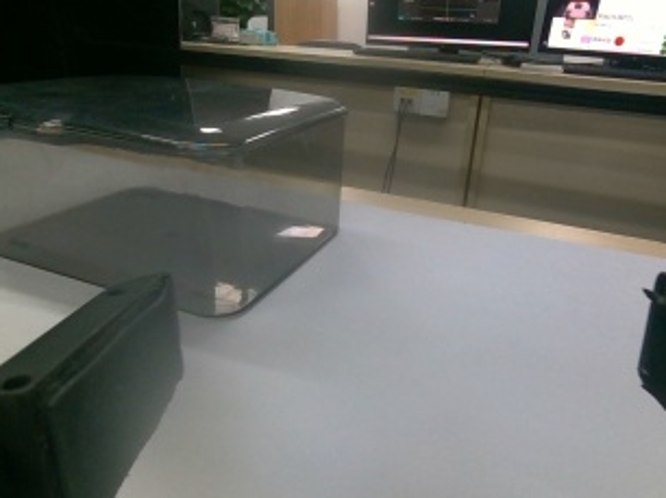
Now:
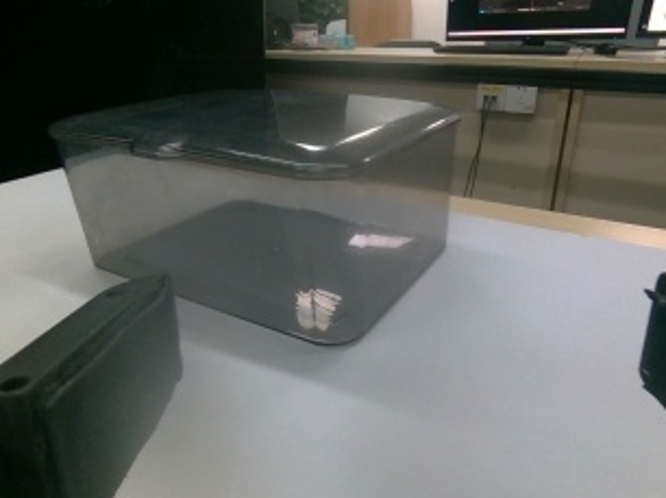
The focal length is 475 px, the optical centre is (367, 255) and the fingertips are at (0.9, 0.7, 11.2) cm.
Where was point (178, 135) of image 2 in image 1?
[62, 113]
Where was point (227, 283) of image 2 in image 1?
[118, 263]
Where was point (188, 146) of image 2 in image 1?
[71, 124]
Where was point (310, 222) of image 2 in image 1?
[203, 206]
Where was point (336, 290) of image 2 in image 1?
[223, 267]
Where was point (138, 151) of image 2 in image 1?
[17, 127]
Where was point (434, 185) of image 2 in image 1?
[323, 172]
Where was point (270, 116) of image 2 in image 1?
[161, 99]
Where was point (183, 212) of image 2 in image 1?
[70, 191]
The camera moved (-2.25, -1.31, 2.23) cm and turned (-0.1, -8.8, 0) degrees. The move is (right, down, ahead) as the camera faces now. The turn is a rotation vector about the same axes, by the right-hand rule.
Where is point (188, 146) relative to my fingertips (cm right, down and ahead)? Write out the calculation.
Same point in image 1: (71, 124)
Lens distortion: small, but the shift is too small to rely on once the turn is undone
Depth ≈ 24.5 cm
Right of the camera = (x - centre x) × depth / focal length = (188 - 367) × 24.5 / 475 = -9.2 cm
Down from the camera = (y - centre y) × depth / focal length = (146 - 255) × 24.5 / 475 = -5.6 cm
Offset = (right, down, depth) - fingertips = (-9.2, -5.6, 24.5) - (0.9, 0.7, 11.2) = (-10.1, -6.3, 13.3) cm
Would the fingertips close on that exact spot? no
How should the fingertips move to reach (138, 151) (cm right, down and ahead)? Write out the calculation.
Same point in image 1: (17, 127)
Lens distortion: small, but the shift is too small to rely on once the turn is undone
Depth ≈ 26.0 cm
Right of the camera = (x - centre x) × depth / focal length = (138 - 367) × 26.0 / 475 = -12.5 cm
Down from the camera = (y - centre y) × depth / focal length = (151 - 255) × 26.0 / 475 = -5.7 cm
Offset = (right, down, depth) - fingertips = (-12.5, -5.7, 26.0) - (0.9, 0.7, 11.2) = (-13.4, -6.4, 14.8) cm
Would the fingertips close on that exact spot? no
